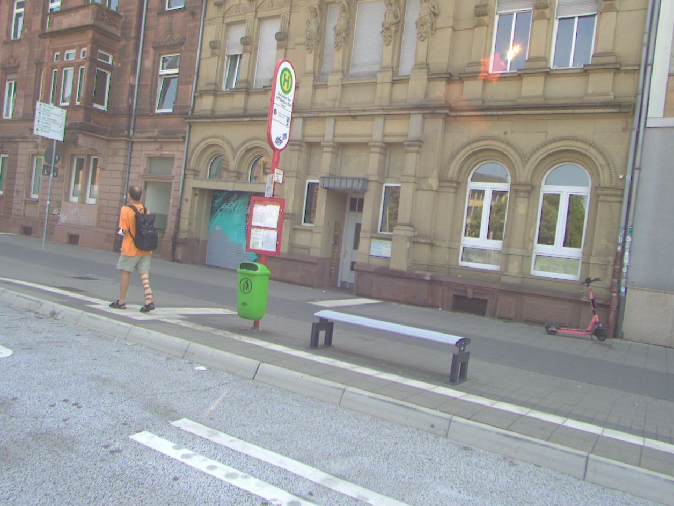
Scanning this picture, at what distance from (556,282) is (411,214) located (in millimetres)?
3717

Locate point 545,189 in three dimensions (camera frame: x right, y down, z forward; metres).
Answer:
(4.94, -1.45, 12.56)

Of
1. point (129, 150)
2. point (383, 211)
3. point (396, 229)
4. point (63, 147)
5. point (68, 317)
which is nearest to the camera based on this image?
point (68, 317)

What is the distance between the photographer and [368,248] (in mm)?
14031

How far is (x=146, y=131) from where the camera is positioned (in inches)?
765

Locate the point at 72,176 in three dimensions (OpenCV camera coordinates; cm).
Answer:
(-1087, -303, 2172)

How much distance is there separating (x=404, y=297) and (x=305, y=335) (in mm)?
6309

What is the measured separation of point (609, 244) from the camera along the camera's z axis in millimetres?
11464

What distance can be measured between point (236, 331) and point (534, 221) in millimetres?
8282

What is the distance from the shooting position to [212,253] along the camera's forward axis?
61.1ft

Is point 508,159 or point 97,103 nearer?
point 508,159

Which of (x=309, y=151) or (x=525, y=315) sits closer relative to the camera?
(x=525, y=315)

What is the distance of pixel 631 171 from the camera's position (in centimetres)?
1123

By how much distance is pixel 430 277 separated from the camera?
13027mm

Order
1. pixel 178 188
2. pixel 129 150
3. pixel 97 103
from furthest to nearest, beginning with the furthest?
pixel 97 103 → pixel 129 150 → pixel 178 188

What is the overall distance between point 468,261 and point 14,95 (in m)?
23.0

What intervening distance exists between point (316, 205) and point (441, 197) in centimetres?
431

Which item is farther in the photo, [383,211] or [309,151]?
[309,151]

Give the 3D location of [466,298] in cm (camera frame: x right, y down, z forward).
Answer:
(320, 107, 1307)

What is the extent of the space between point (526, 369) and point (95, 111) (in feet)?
59.6

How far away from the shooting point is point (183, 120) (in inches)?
726

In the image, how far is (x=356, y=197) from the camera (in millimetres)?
15586

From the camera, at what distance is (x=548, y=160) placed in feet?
40.6
